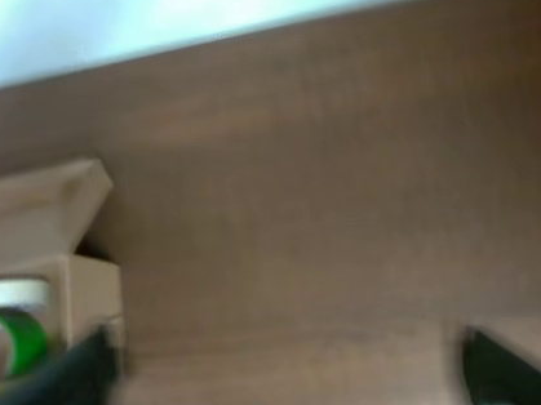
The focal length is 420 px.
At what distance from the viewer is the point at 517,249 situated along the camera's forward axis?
447mm

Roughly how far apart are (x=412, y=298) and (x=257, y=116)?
290 mm

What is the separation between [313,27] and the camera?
1.840 feet

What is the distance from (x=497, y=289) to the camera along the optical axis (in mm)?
441

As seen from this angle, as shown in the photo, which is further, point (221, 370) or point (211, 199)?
point (211, 199)

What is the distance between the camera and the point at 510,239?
1.480 ft

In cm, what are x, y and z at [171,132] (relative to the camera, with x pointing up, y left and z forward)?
(9.3, 13.0, 55.5)

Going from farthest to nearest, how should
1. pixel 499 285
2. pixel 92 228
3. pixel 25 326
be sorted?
pixel 92 228, pixel 25 326, pixel 499 285

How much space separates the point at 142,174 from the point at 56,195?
0.120m

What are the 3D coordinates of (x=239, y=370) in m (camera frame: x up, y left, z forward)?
(-0.185, 0.033, 0.465)

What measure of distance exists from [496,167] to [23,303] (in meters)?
0.559

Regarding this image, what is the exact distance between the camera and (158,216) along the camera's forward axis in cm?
52.8

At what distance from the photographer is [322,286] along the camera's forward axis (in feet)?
1.551

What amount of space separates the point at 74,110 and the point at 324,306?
1.413 ft

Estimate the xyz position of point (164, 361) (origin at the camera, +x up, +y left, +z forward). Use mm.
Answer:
(-179, 118, 481)

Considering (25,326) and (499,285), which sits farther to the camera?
(25,326)

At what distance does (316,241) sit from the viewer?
1.596 feet

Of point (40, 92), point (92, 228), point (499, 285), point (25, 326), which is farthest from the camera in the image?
point (40, 92)

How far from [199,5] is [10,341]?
443 millimetres

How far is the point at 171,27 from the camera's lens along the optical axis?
0.556 m

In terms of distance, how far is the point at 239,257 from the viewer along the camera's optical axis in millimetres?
498

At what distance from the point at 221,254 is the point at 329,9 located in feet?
1.172
